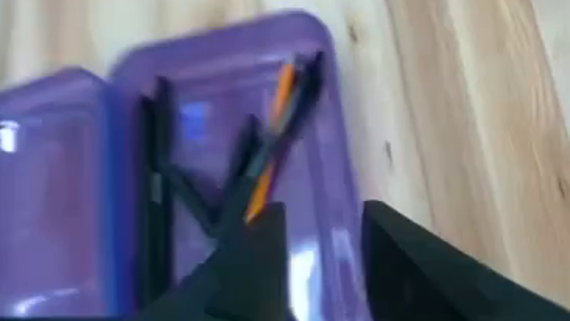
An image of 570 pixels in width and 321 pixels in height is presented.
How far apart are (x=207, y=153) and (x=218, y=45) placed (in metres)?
0.066

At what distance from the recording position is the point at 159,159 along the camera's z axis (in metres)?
0.312

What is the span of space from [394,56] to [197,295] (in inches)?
10.04

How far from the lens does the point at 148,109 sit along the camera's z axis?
0.321 m

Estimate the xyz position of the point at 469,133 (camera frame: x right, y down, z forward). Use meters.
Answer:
(0.102, -0.015, 0.278)

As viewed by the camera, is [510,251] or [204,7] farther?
[204,7]

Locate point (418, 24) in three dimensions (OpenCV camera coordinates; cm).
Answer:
(7.9, -8.1, 29.6)

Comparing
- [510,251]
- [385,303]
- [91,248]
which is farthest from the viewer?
[91,248]

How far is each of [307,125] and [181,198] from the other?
88 millimetres

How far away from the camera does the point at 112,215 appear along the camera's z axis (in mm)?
292

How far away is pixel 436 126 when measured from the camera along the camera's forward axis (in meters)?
0.283

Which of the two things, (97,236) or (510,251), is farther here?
(97,236)

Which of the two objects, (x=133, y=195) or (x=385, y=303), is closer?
(x=385, y=303)

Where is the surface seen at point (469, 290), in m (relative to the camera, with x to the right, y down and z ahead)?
(0.025, 0.017, 0.068)

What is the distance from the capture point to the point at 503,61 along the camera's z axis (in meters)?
0.280

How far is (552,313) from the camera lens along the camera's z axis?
0.062 metres

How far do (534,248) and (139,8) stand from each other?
290mm

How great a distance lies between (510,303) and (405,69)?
24.4 cm

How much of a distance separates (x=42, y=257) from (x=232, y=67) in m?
0.175

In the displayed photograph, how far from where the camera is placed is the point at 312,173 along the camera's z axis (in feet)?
0.964

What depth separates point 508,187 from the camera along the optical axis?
0.269 metres

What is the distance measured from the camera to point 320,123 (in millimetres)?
296

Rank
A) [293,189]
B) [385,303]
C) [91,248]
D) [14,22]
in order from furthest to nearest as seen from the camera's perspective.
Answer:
1. [14,22]
2. [91,248]
3. [293,189]
4. [385,303]
